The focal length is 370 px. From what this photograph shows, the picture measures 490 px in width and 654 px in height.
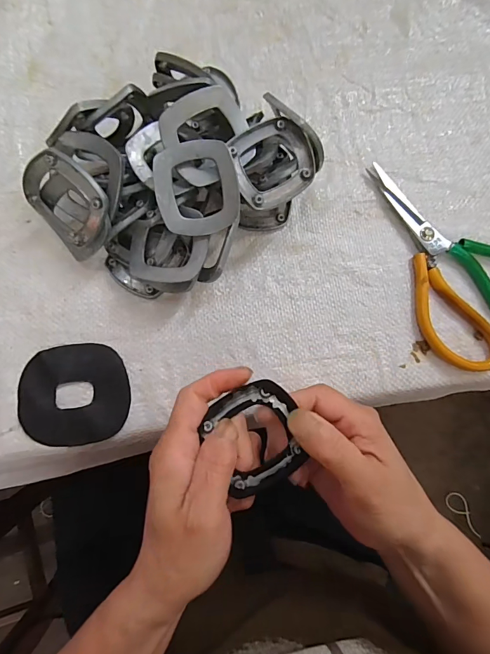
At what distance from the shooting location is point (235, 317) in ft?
1.00

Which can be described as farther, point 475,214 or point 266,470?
point 475,214

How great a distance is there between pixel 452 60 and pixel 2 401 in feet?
1.64

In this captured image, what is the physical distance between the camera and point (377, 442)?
0.21 meters

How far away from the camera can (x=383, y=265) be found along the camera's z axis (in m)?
0.32

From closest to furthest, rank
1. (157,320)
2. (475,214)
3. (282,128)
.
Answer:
(282,128) → (157,320) → (475,214)

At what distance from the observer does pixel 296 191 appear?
26.9 cm

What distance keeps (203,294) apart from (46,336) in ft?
0.42

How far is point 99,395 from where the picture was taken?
28.7 cm

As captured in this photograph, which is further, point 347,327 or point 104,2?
point 104,2

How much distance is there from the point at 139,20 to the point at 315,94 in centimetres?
17.7

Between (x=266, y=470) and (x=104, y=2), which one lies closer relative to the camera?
(x=266, y=470)

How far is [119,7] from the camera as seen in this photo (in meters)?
0.34

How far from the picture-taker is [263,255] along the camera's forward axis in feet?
1.03

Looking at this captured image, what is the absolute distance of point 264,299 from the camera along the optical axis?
12.12 inches

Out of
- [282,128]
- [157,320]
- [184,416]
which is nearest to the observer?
[184,416]

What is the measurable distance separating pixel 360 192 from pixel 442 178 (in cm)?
7.9

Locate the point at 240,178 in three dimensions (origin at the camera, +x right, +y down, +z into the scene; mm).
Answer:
(-3, -105, 261)

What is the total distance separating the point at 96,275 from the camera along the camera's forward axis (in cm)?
30.2

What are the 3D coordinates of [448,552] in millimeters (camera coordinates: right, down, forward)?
(121, 134, 220)

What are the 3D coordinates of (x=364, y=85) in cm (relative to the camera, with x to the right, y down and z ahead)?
(11.1, -22.5, 34.3)

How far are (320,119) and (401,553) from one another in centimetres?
34.8

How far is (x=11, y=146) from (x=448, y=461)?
3.725 ft
